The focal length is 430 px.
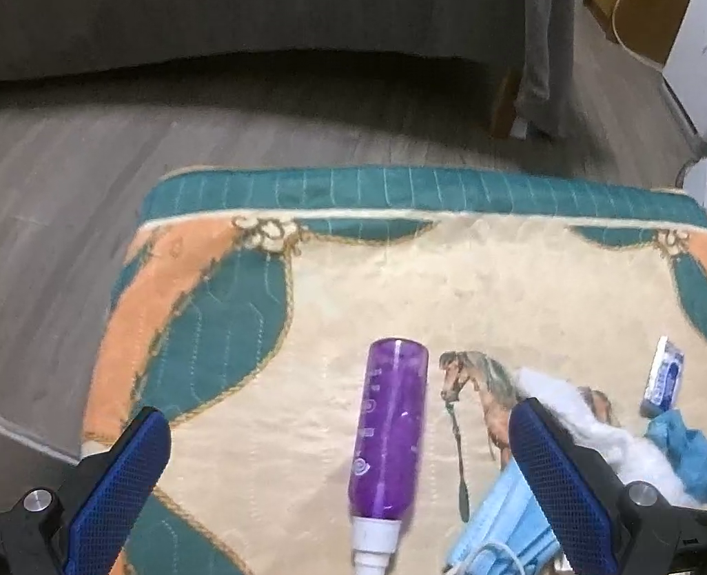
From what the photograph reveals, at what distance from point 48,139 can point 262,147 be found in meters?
0.526

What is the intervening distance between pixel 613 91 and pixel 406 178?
100.3cm

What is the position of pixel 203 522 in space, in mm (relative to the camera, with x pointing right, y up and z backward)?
(-76, -119, -182)

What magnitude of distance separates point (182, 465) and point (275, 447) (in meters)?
0.052

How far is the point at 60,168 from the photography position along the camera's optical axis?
66.3cm

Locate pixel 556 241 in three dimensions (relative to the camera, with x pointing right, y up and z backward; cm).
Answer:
(14.8, 3.3, -28.3)

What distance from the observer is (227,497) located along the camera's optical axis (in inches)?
7.52

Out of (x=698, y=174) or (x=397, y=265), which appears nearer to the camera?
(x=397, y=265)

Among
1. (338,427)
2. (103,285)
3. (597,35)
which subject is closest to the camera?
(338,427)

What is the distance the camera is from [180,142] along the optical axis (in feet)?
2.263

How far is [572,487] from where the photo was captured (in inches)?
2.85

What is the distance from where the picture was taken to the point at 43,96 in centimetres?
82.3

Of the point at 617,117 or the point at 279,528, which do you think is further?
the point at 617,117

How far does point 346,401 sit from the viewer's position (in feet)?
0.737

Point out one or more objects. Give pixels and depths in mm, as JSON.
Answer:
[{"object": "purple bottle", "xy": [387, 427], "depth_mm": 191}, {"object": "quilted tabletop", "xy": [218, 317], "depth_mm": 246}]

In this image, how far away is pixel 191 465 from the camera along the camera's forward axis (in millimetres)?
198

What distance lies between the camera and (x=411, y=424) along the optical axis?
0.641 ft

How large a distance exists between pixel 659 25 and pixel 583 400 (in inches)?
61.95
